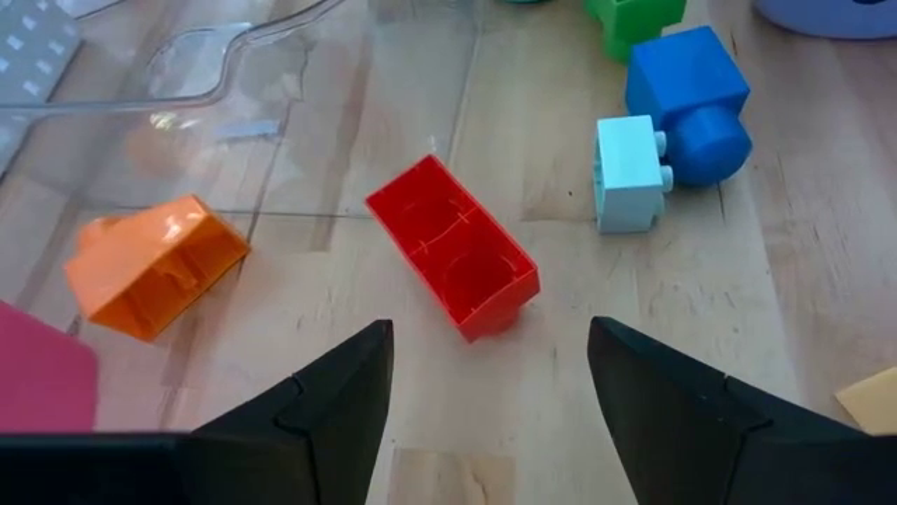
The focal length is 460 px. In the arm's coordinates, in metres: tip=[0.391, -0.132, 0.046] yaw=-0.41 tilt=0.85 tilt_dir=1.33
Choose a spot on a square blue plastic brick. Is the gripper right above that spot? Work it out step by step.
Square blue plastic brick: pixel (687, 86)
Where the gripper would land: (513, 387)
Error right in the image ~ 0.073 m
Error up in the image ~ 0.100 m
Image right, in the arm's axes = (cos(yaw), sin(yaw)) = (cos(-0.41), sin(-0.41)) = (0.917, -0.399)
Image up, in the arm's axes = (-sin(yaw), cos(yaw)) = (0.399, 0.917)
Move = error right * image right + error up * image up = 0.073 * (0.917, -0.399) + 0.100 * (0.399, 0.917) = (0.107, 0.063) m
Goal = tip + move = (0.391, -0.132) + (0.107, 0.063) = (0.498, -0.069) m
Distance to move = sqrt(0.107**2 + 0.063**2) = 0.124 m
Lined up (within 0.02 m)? 0.124 >= 0.02, so no
